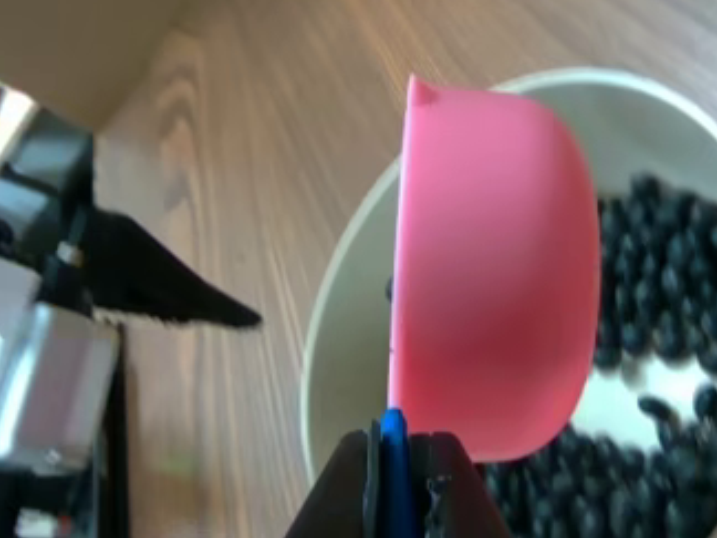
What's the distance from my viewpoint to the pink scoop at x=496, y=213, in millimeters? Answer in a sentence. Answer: The estimated depth of the pink scoop at x=496, y=213 from the camera is 118 mm.
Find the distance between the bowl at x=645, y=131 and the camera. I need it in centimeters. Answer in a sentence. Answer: From where the picture was taken, the bowl at x=645, y=131 is about 23.0 cm away.
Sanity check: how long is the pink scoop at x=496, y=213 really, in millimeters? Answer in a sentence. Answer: The real-world length of the pink scoop at x=496, y=213 comes to approximately 63 mm.
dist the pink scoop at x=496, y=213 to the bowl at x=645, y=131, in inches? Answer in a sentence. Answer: The Euclidean distance from the pink scoop at x=496, y=213 to the bowl at x=645, y=131 measures 5.2 in.
